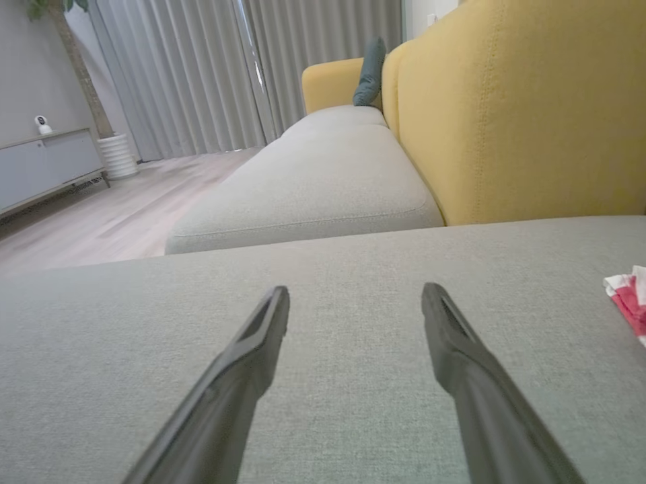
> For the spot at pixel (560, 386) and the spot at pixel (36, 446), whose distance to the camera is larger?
spot at pixel (36, 446)
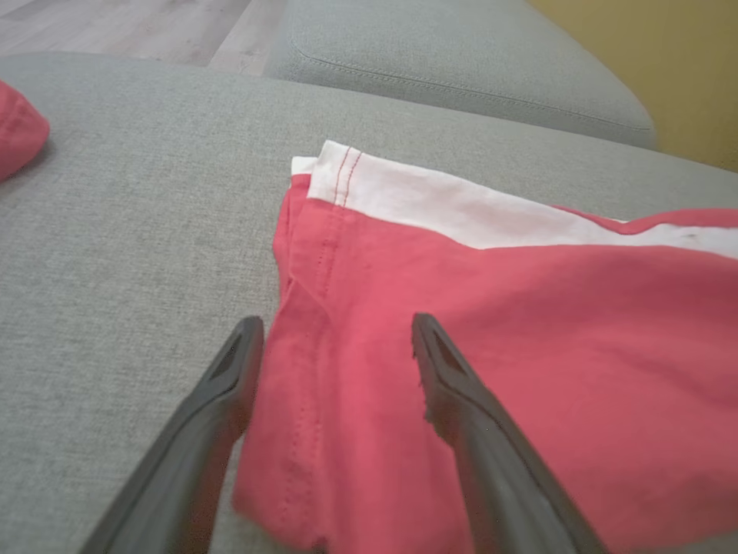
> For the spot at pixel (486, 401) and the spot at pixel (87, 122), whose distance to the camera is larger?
spot at pixel (87, 122)
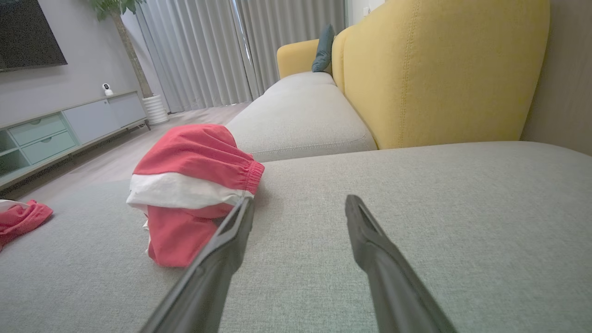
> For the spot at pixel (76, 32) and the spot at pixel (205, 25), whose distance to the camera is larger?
spot at pixel (205, 25)
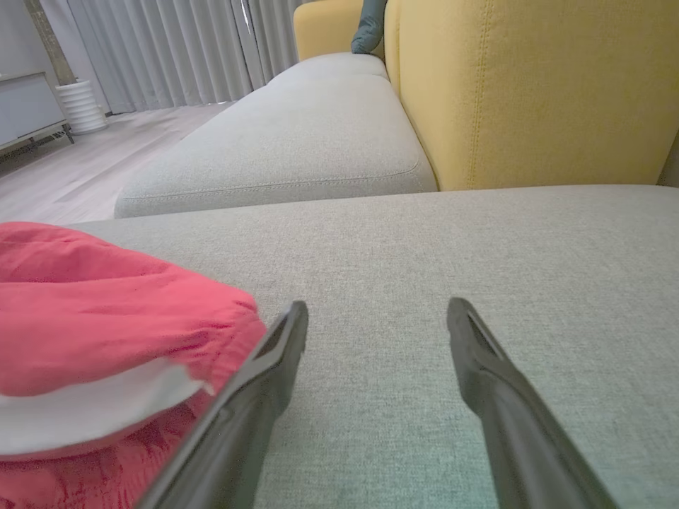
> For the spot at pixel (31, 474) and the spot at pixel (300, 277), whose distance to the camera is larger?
spot at pixel (300, 277)
